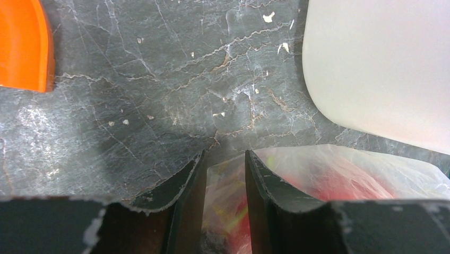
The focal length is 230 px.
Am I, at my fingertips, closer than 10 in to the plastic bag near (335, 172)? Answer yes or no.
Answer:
yes
